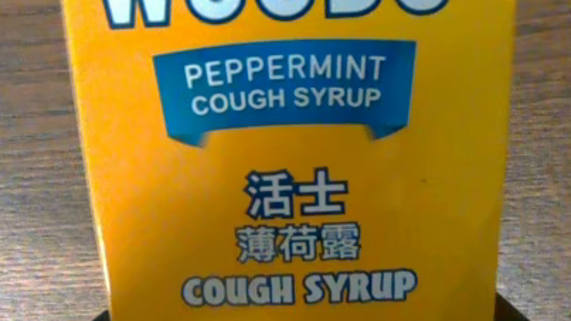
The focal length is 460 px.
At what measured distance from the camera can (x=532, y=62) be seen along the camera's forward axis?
9.9cm

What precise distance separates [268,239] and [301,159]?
0.012 metres

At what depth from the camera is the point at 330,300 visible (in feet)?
0.213

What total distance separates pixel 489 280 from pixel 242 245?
3.5 centimetres

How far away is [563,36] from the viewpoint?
0.097m

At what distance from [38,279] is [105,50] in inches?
3.09

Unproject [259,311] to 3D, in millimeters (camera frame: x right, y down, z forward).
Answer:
(-4, 21, 66)

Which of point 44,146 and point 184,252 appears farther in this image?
point 44,146

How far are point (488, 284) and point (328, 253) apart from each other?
2.3 cm

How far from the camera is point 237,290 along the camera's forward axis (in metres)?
0.065

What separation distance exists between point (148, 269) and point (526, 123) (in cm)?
8.6

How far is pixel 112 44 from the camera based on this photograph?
5.7 cm

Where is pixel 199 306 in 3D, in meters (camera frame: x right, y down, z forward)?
(-0.012, 0.020, 0.066)

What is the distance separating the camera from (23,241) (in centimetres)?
10.9

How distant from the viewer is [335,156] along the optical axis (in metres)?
0.060

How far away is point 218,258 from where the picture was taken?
0.209ft

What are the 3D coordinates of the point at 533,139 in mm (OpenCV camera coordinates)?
(56, -5, 103)

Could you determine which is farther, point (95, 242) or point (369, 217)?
point (95, 242)

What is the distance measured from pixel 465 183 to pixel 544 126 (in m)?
0.055

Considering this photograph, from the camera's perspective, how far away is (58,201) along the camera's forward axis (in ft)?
0.350
